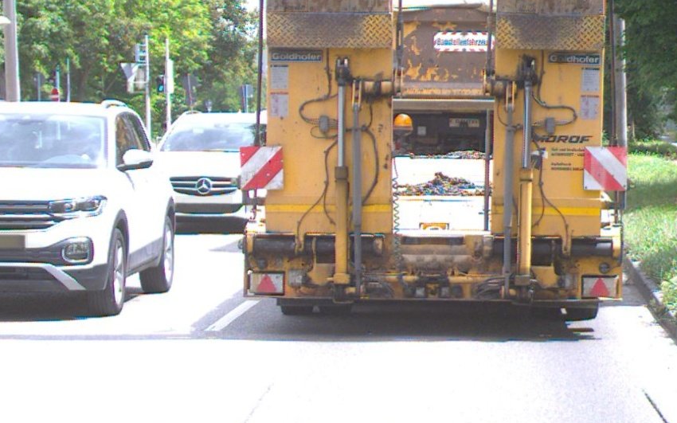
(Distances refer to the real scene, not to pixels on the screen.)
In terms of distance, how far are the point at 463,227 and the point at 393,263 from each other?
589 mm

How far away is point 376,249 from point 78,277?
108 inches

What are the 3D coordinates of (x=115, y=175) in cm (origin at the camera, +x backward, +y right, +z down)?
(-2006, -163, -26)

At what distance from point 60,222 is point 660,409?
6567 mm

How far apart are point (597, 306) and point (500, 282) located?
658 mm

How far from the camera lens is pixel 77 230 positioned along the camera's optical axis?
1936 centimetres

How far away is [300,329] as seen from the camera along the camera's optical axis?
19.0 m

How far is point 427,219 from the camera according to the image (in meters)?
18.3

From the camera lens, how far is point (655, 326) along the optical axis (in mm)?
19685

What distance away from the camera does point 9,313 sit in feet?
66.5

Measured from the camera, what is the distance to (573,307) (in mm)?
17709

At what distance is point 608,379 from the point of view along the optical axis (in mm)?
15733

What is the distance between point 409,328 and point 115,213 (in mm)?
2323

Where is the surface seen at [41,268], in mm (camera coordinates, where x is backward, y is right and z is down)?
(-19397, -2099, 394)

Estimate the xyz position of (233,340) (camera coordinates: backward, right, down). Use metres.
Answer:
(-17.99, -0.69, 0.84)

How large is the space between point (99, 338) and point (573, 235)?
3.18 m

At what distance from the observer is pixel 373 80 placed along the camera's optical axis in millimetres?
17585

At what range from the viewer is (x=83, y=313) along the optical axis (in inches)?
800
